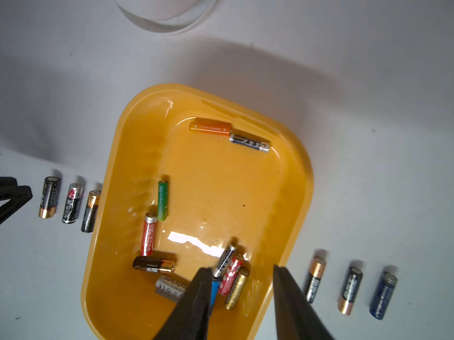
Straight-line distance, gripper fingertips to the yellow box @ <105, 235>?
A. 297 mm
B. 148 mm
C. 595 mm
B
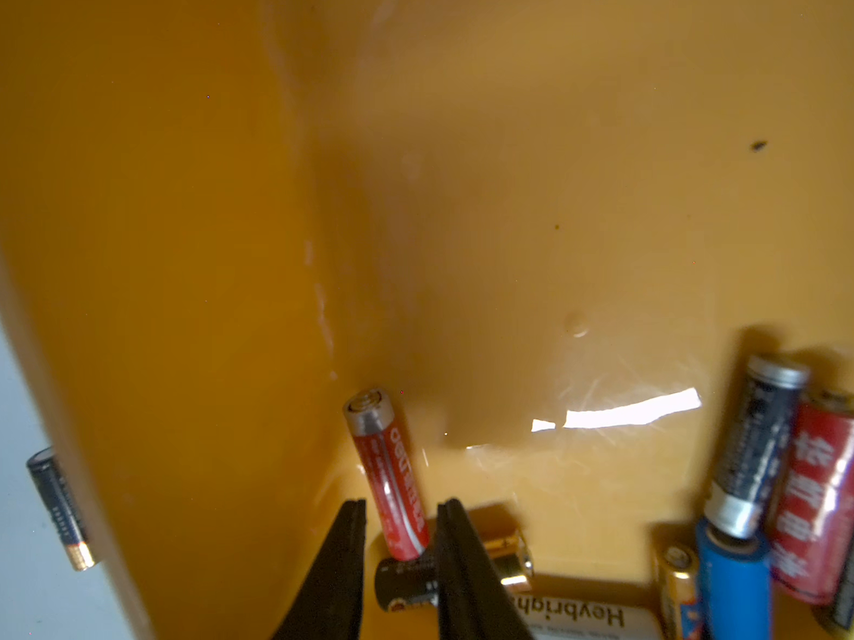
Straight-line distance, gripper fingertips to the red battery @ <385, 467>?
13 mm
